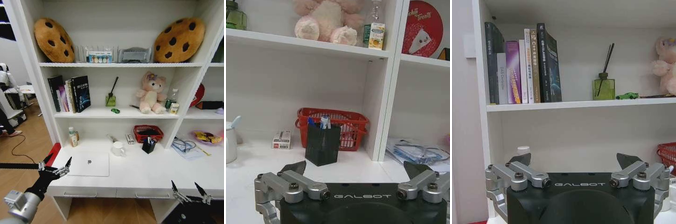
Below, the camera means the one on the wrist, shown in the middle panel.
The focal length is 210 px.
What's the range from the camera to the upright divider located at <387, 76>?
=> approximately 62.0 cm
The surface at <397, 15> to the blue pen located at <311, 120>, how far?
=> approximately 39.3 cm
How much distance separates the camera from the blue pen located at <311, 120>?
=> approximately 61.8 cm
please estimate depth for the surface at <233, 40>
=> approximately 64.6 cm
Give an estimate of the distance between the upright divider located at <387, 76> and the surface at <233, 40>.
=> approximately 48.3 cm
From the camera, how far is the surface at <257, 90>?
=> approximately 81.7 cm
Find the real distance, not the image one, between the surface at <356, 118> and the surface at <377, 128>.
=> approximately 20.8 cm
What is the depth value of the surface at <440, 131>?
=> approximately 93.1 cm
